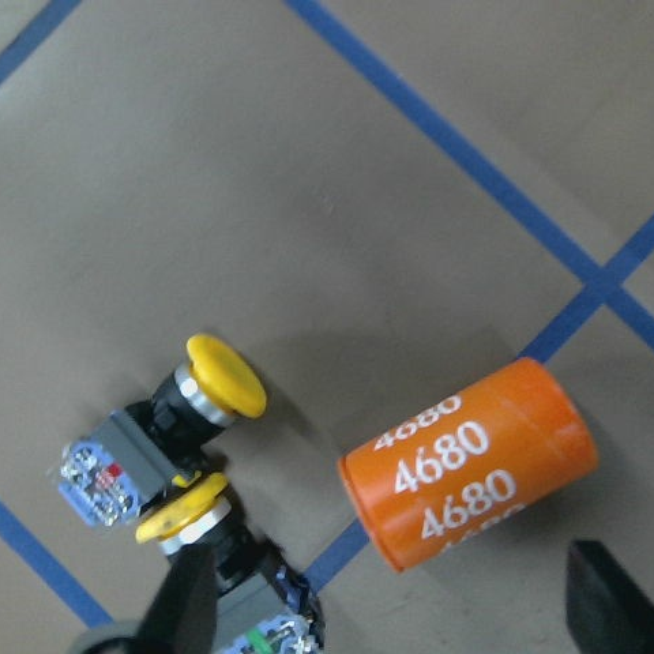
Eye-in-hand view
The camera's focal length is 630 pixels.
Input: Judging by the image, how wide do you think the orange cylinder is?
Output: Approx. 4.4cm
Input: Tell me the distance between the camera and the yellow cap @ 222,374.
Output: Approx. 22.3cm
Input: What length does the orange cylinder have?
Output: Approx. 7.9cm
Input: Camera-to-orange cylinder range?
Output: Approx. 20.7cm
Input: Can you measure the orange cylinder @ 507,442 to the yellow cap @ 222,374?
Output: Approx. 10.0cm
